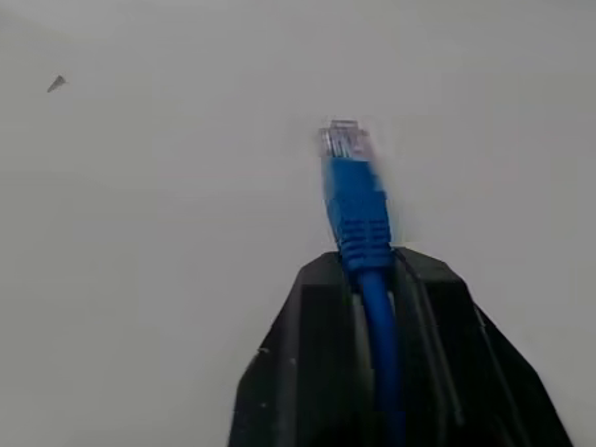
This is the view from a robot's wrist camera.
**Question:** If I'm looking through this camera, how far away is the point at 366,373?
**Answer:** 8.2 cm

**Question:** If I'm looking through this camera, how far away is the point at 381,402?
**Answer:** 7.8 cm

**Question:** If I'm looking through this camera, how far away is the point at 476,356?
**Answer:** 6.6 cm

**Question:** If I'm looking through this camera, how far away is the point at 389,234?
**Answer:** 9.7 cm

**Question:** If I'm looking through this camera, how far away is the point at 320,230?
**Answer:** 11.1 cm

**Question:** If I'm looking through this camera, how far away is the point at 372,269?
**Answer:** 9.2 cm

